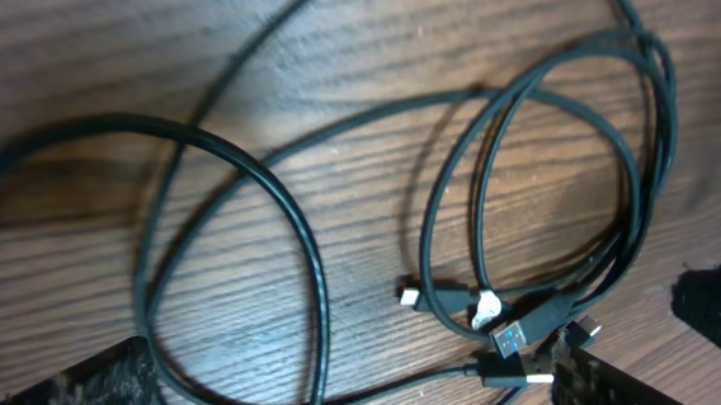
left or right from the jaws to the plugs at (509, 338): right
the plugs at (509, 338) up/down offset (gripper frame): down by 5.0 cm
